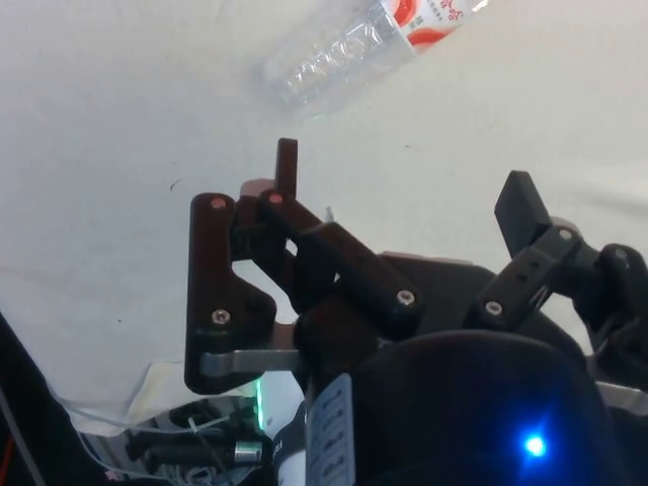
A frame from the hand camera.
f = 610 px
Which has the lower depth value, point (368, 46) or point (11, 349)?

point (368, 46)

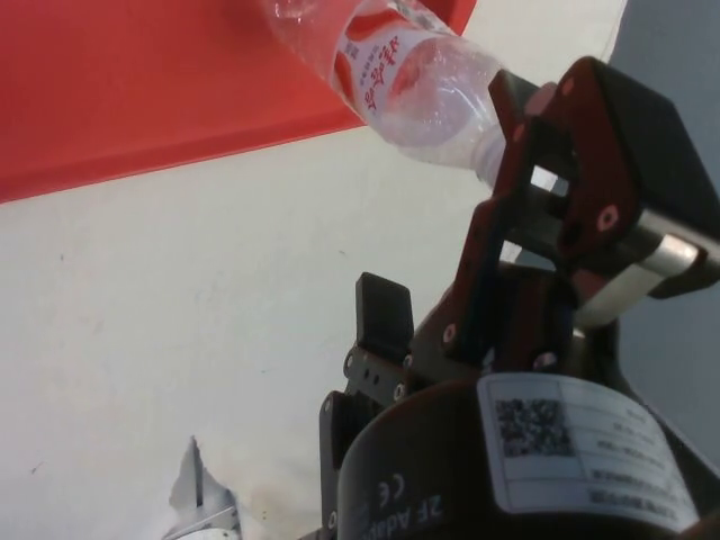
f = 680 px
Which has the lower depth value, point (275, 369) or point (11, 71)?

point (11, 71)

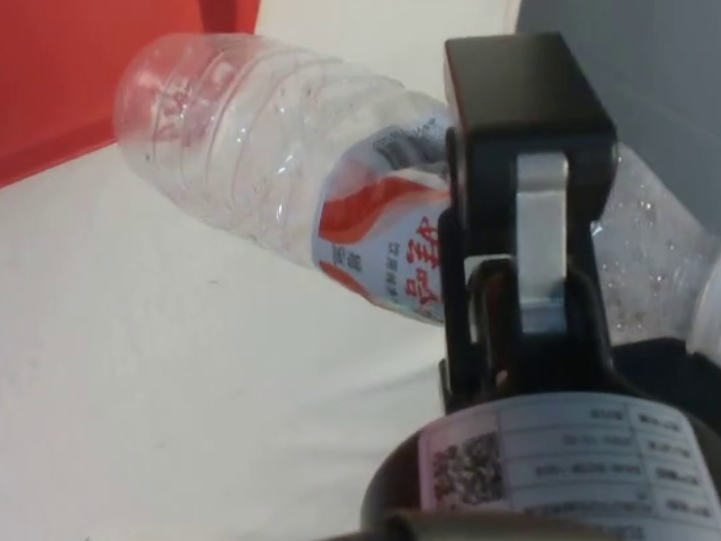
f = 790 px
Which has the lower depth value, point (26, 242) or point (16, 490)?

point (26, 242)

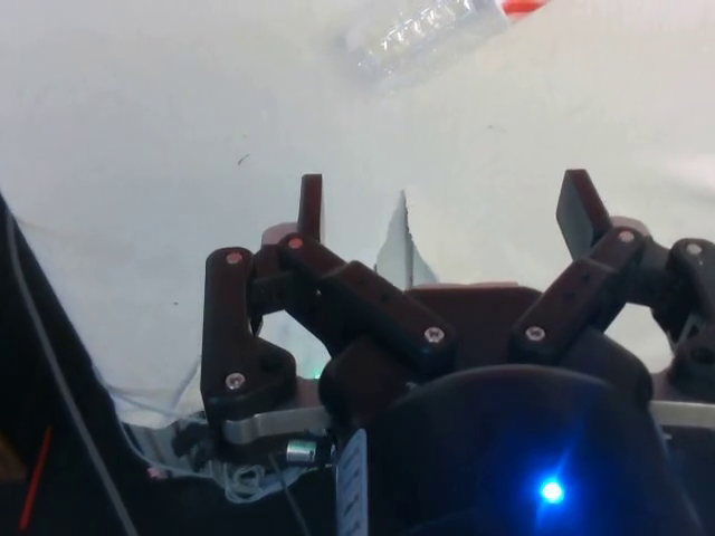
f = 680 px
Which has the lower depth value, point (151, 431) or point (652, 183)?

point (652, 183)

